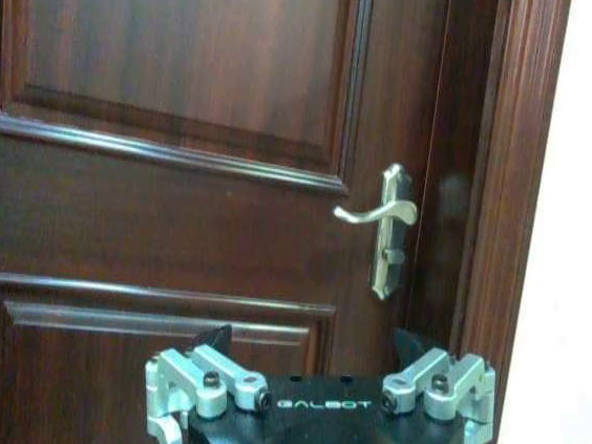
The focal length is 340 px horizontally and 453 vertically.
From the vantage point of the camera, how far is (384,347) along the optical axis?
0.51 m

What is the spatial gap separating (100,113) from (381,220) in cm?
37.3

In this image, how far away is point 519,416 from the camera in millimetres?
452

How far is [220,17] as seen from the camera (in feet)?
1.37

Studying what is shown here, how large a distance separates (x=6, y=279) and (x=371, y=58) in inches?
19.59

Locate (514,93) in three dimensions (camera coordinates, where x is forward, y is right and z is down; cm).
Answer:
(38.3, 25.1, -11.0)

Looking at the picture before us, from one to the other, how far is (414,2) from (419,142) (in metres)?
0.14

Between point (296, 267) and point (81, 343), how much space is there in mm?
283

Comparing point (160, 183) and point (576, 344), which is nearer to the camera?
point (160, 183)

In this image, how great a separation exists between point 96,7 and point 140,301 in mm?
267

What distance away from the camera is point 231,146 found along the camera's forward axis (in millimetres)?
436

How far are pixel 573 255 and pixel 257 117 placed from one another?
0.44m

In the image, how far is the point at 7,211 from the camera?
38.9cm

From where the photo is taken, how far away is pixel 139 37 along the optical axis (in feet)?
1.31

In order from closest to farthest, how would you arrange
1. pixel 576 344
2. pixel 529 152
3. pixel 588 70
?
pixel 529 152
pixel 588 70
pixel 576 344

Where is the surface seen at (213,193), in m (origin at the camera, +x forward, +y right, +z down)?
(0.435, -0.105, -0.027)

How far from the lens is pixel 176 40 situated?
0.41 m

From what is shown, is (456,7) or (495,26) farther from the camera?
(456,7)

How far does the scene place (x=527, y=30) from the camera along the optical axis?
379 millimetres

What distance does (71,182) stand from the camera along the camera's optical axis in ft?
1.31

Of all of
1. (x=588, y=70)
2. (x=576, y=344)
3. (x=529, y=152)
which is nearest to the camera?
(x=529, y=152)

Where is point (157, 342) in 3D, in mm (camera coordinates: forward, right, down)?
(442, -180, 118)
